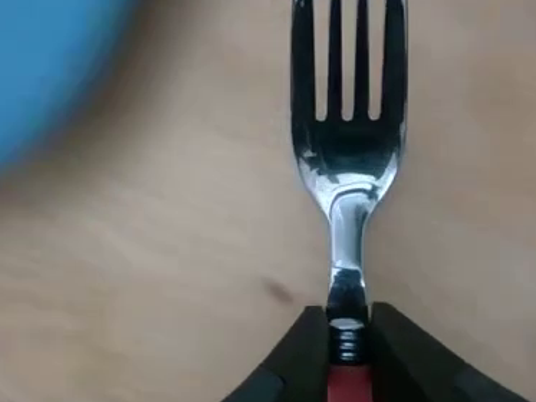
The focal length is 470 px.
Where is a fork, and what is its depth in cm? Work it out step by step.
Location: (348, 150)
Edge pixels: (301, 174), (395, 174)
Apparent size = 395 − 301 = 94 px
Actual size ≈ 2.1 cm
Distance = focal length × actual size / apparent size = 470 × 2.1 / 94 = 10.5 cm
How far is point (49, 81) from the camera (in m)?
0.11
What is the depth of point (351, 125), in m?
0.10
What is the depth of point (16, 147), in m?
0.11
